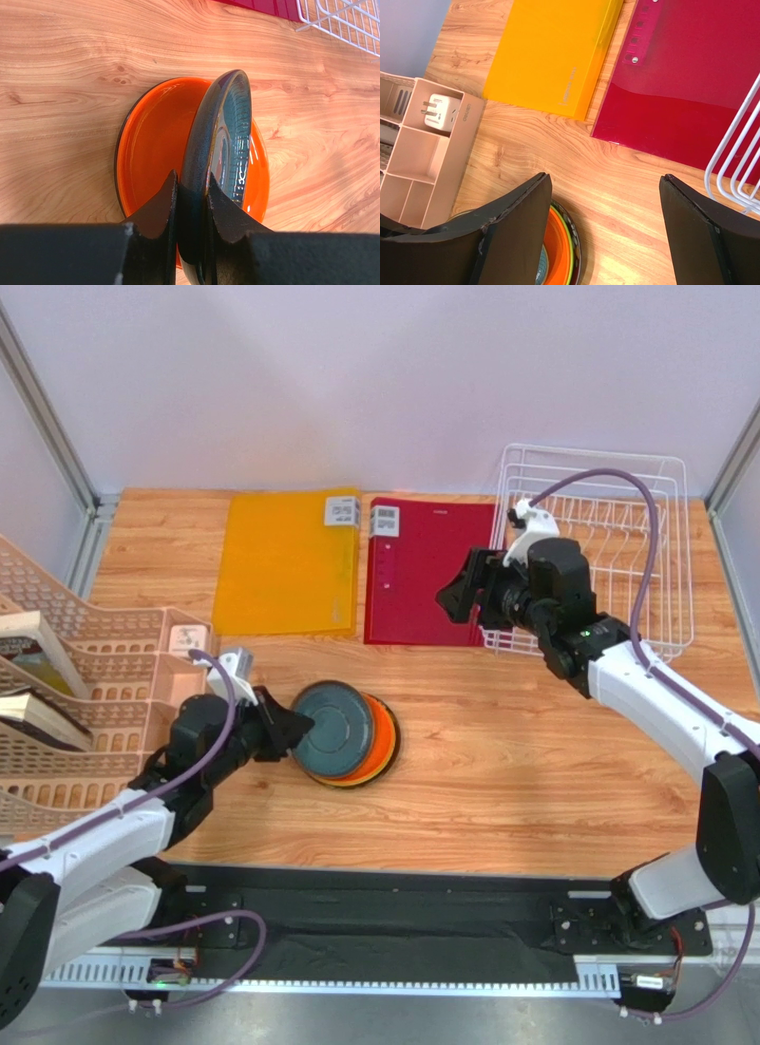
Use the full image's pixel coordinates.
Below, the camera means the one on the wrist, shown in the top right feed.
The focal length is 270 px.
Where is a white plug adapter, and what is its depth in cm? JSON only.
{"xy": [441, 109], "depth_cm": 43.9}
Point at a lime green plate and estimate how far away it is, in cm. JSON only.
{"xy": [571, 255], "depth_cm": 31.9}
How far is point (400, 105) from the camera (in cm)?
60.7
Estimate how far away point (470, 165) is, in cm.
47.6
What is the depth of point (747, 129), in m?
0.281
